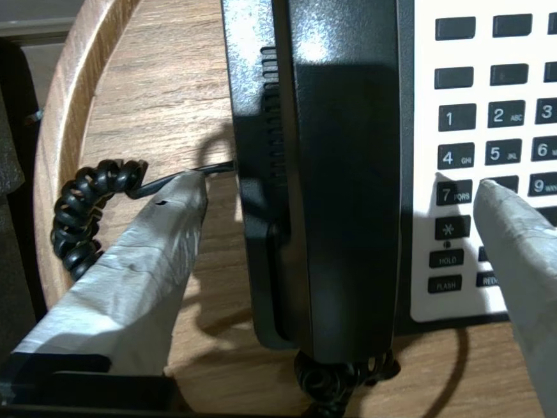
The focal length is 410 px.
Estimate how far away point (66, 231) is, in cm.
18.1
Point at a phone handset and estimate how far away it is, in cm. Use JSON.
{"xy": [339, 164], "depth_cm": 12.4}
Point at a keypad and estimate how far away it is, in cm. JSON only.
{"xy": [496, 151], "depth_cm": 16.6}
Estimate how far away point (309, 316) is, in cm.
14.2
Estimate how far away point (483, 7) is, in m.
0.15
